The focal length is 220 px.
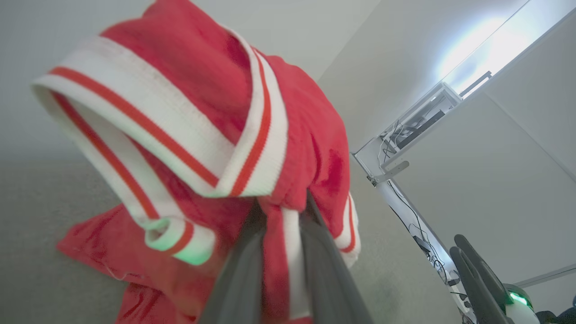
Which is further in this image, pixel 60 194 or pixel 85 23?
pixel 85 23

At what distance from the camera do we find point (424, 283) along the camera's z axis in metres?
0.47

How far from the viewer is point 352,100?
2.314ft

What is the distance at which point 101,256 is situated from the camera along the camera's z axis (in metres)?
0.17

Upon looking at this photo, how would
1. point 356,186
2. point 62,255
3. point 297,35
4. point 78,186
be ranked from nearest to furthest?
point 62,255 → point 78,186 → point 297,35 → point 356,186

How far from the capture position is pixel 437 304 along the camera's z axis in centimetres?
44.3

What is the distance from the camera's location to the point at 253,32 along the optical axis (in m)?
0.35

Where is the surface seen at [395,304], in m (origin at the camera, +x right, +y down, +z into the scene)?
(0.177, 0.240, 0.354)

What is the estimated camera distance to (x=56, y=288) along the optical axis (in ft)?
0.47

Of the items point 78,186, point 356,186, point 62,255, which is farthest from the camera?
point 356,186

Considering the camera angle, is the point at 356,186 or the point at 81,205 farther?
the point at 356,186

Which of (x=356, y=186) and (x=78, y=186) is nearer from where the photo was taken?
(x=78, y=186)

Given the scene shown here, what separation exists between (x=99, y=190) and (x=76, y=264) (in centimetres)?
7.2

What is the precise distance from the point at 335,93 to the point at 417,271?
0.48m

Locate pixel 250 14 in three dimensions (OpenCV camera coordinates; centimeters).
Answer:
(-5.3, -21.4, 32.6)

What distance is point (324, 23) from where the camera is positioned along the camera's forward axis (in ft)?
1.34

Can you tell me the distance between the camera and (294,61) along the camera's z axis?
0.44 meters

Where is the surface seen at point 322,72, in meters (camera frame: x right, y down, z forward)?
(0.086, -0.200, 0.521)

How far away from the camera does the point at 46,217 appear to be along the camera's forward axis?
16.7cm

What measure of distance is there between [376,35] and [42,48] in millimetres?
590

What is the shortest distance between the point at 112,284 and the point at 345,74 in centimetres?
59.5

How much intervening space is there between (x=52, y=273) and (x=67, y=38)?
0.838 ft

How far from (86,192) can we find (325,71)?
48.8 cm
